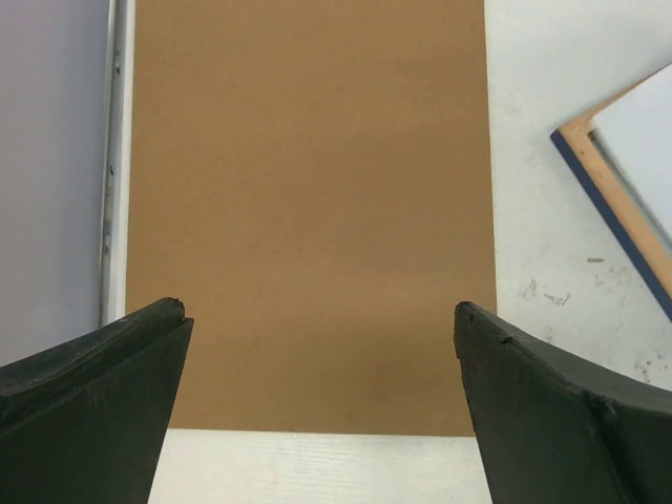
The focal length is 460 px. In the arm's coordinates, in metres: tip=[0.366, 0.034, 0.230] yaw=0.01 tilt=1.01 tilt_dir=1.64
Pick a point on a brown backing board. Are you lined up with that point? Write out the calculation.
Brown backing board: pixel (575, 130)
Where the gripper would land if lowered straight down: (356, 312)
Gap right in the picture ≈ 0.166 m
Gap up in the picture ≈ 0.137 m
Picture right, in the arm's axes = (cos(yaw), sin(yaw)) = (cos(0.01), sin(0.01)) = (1.000, 0.010)
Picture up, in the arm's axes = (-sin(yaw), cos(yaw)) = (-0.010, 1.000)
Move = gap right * picture right + gap up * picture up = 0.166 * (1.000, 0.010) + 0.137 * (-0.010, 1.000) = (0.165, 0.139) m
Goal = tip + move = (0.366, 0.034) + (0.165, 0.139) = (0.531, 0.173) m
Distance to move = sqrt(0.165^2 + 0.139^2) = 0.216 m
Lined up (within 0.02 m)? 0.216 >= 0.02, so no
